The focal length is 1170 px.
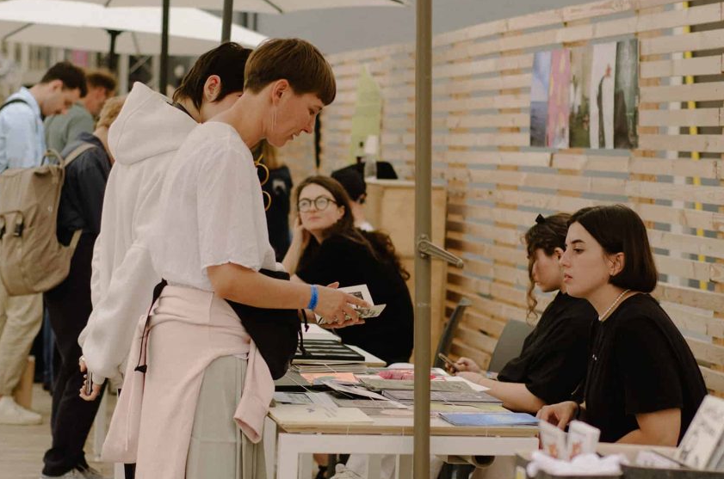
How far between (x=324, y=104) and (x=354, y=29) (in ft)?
29.6

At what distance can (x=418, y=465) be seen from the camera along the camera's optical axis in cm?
274

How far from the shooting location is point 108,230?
359 cm

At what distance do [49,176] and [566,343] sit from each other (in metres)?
2.65

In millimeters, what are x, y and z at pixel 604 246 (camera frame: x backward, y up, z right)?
(-3236, -19, 668)

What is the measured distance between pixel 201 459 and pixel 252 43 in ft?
22.0

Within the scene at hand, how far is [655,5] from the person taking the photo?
5.34 meters

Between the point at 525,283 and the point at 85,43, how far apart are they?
5.25 metres

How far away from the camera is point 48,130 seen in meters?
8.59

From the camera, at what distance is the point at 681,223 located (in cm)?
495

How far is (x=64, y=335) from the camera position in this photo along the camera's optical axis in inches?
201

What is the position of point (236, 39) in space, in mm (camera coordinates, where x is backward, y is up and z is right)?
(-8791, 1497, -942)

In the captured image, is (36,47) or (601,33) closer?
(601,33)

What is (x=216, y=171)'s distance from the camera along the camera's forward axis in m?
2.68

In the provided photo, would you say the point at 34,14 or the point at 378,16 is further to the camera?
the point at 378,16

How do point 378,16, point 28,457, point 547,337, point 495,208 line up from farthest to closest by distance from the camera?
point 378,16
point 495,208
point 28,457
point 547,337

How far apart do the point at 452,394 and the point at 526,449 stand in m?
0.41

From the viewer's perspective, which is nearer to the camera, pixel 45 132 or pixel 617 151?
pixel 617 151

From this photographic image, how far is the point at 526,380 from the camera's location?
3776 millimetres

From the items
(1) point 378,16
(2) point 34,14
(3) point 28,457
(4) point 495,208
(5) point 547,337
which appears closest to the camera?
(5) point 547,337

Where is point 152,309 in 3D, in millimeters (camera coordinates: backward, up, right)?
(-2863, -170, -511)

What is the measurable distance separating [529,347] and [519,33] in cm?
340

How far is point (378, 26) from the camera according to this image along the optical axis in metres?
10.9
